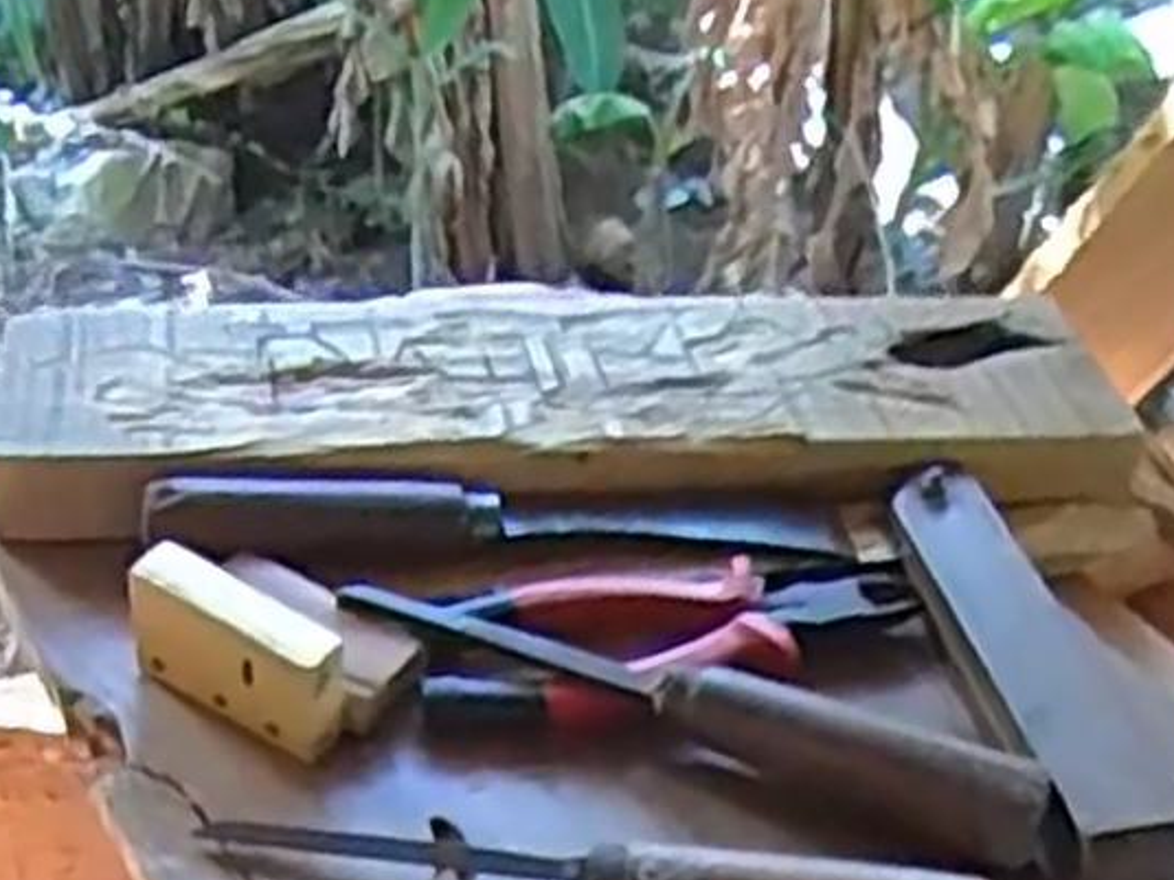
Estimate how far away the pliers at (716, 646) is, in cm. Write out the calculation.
Edges: (429, 722), (916, 602)
Physical span across the line of sight ≈ 18.0 cm
Span in pixels = √((916 − 429)² + (722 − 602)²) = 502 px
Focal length ≈ 1710 px
Distance from the camera = focal length × physical span / span in pixels = 1710 × 18.0 / 502 = 61.3 cm
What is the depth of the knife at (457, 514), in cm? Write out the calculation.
Edges: (142, 510), (841, 527)
Physical span across the line of sight ≈ 26.3 cm
Span in pixels = √((841 − 142)² + (527 − 510)²) = 699 px
Distance from the camera = focal length × physical span / span in pixels = 1710 × 26.3 / 699 = 64.3 cm
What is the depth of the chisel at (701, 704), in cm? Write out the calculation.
Edges: (340, 601), (1040, 824)
Physical span across the line of sight ≈ 24.6 cm
Span in pixels = √((1040 − 340)² + (824 − 601)²) = 735 px
Distance from the camera = focal length × physical span / span in pixels = 1710 × 24.6 / 735 = 57.2 cm
